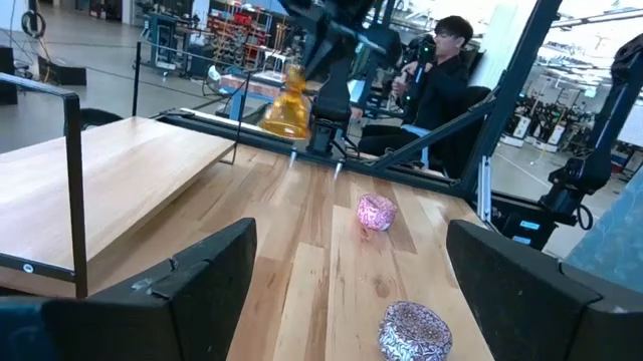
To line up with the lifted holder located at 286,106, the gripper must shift left.
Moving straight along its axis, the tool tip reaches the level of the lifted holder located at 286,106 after 0.330 m.
